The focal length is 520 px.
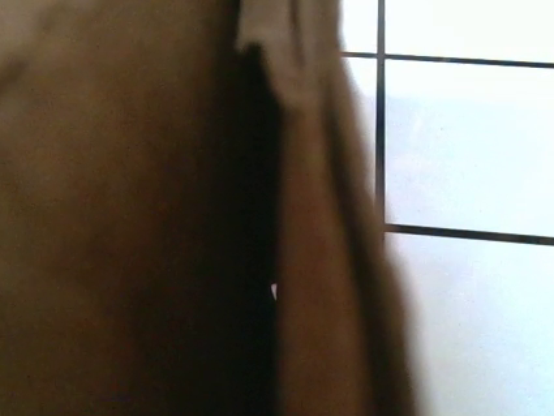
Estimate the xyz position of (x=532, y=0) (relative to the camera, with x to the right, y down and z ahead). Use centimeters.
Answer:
(13.5, -10.9, 28.0)

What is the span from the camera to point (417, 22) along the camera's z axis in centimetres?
27.2

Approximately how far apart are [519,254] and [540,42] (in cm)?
12.7

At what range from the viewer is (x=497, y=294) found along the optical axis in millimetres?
184

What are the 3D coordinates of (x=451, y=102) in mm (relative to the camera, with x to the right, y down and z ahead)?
(79, -48, 239)

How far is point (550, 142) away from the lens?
8.84 inches

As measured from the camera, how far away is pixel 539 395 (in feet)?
0.536

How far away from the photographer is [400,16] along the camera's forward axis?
27.5cm

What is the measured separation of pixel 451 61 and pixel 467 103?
2.8cm

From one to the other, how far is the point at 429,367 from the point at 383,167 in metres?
0.085

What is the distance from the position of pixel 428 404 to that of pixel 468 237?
6.7 cm

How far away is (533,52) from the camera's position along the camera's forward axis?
257 millimetres

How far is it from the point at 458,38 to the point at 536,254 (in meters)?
0.125

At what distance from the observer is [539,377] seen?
16.7 cm

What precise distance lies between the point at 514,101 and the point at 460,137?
0.036 metres

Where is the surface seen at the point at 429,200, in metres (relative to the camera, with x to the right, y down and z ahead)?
(0.061, -0.003, 0.208)

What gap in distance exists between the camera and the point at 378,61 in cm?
25.6

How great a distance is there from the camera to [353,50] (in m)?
0.261
